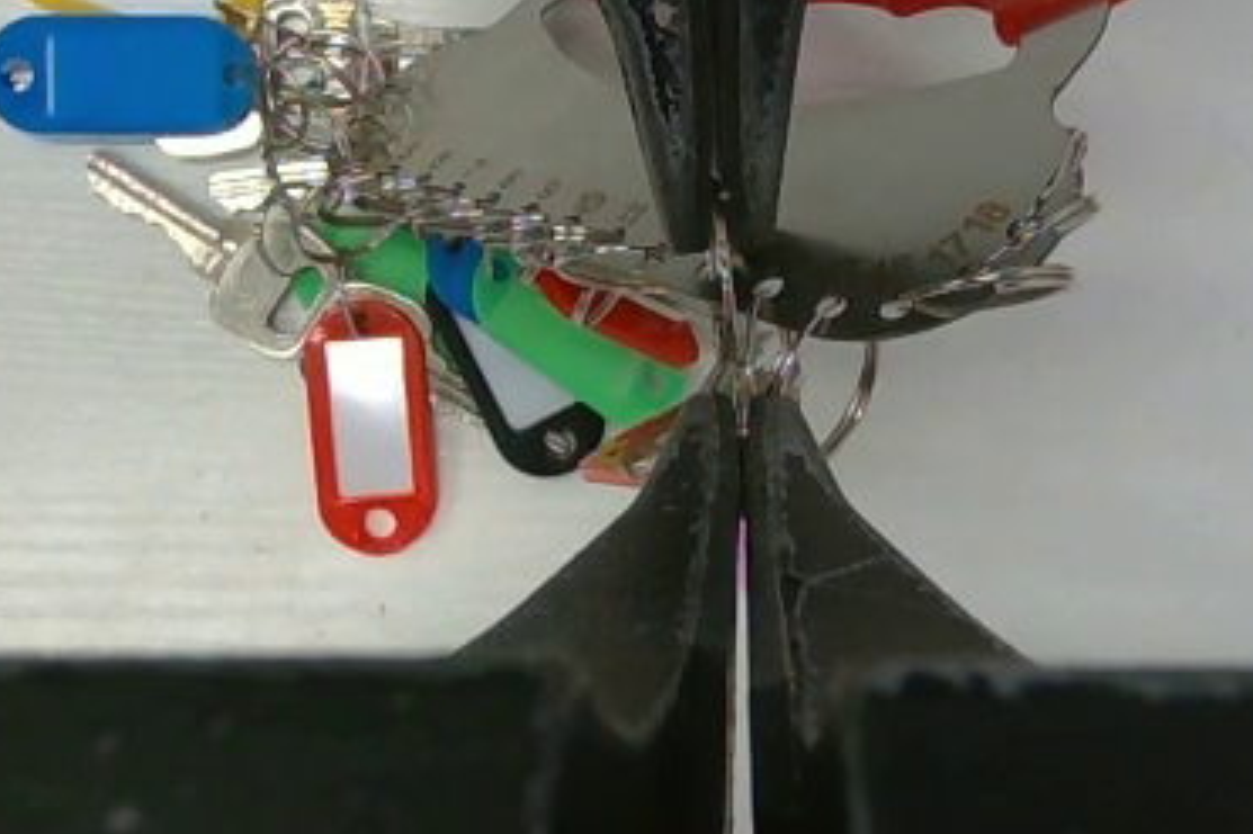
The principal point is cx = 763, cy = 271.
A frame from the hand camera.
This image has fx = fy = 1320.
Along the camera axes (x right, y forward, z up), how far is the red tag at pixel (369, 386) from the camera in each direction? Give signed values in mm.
[-74, 248, -22]
